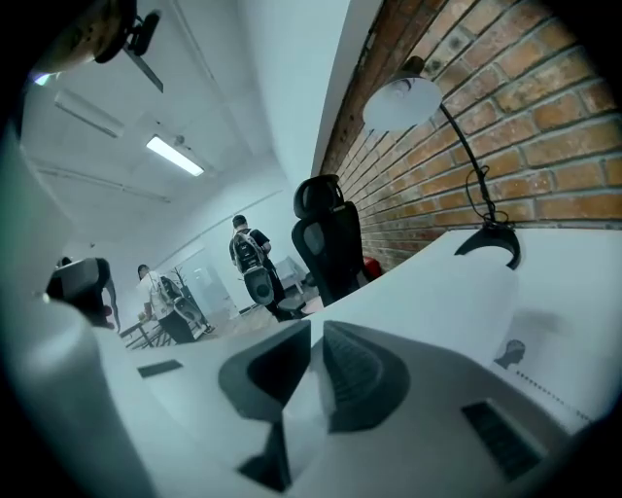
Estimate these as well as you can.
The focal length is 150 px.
Q: Measured from the camera, is the surface at (276, 113) farther than the surface at (401, 245)? (yes/no)
A: yes
Q: Is the surface at (215, 139) nearer the camera than the surface at (220, 298), or is it the reverse?
A: The closer one is the surface at (215, 139).
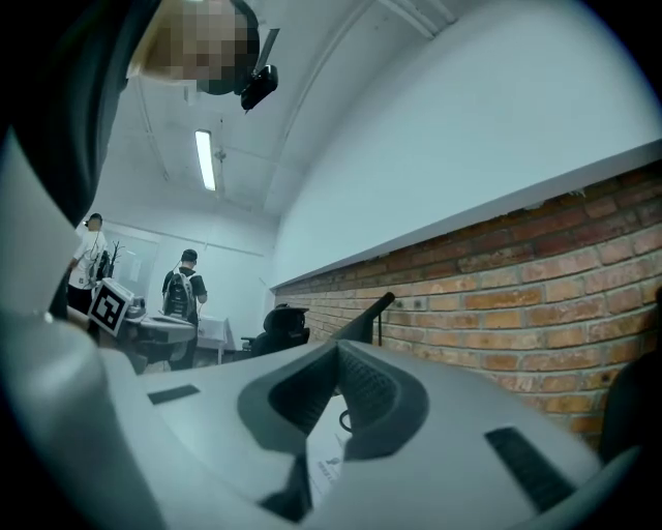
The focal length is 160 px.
Q: Measured from the camera, is the surface at (294, 297) farther than the surface at (431, 276)? (yes/no)
A: yes
Q: Is the surface at (400, 238) nearer the camera than the surface at (239, 239), or is it the reverse?
A: The closer one is the surface at (400, 238).
